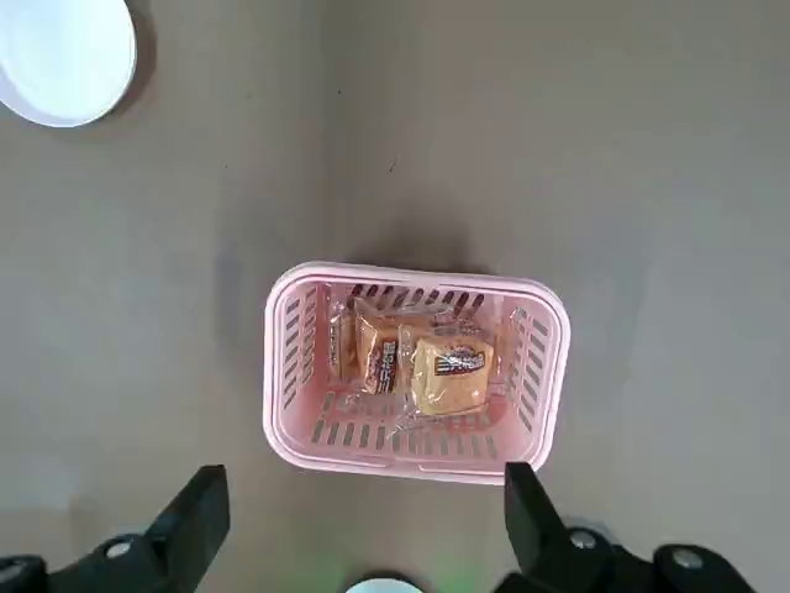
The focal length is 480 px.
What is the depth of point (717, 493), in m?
0.617
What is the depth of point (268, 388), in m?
0.443
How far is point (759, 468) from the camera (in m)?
0.607
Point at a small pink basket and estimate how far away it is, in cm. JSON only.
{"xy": [289, 370], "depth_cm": 47.5}
